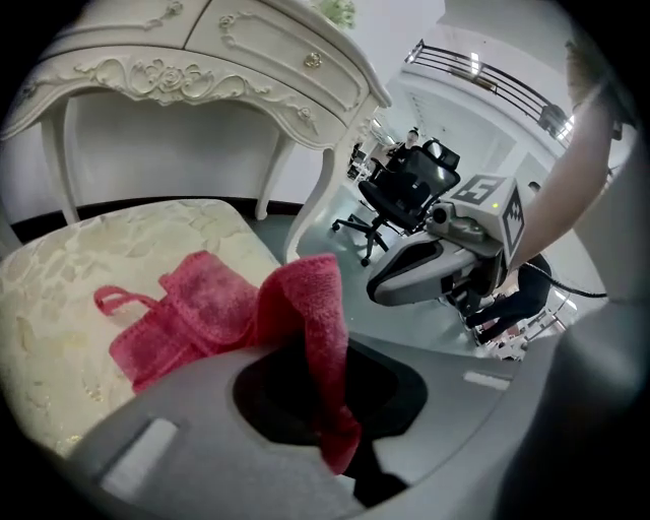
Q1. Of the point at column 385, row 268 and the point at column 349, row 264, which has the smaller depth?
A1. the point at column 385, row 268

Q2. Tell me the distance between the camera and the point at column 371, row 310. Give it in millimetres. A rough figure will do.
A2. 862 millimetres

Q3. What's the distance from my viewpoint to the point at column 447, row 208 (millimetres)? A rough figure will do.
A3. 143 millimetres

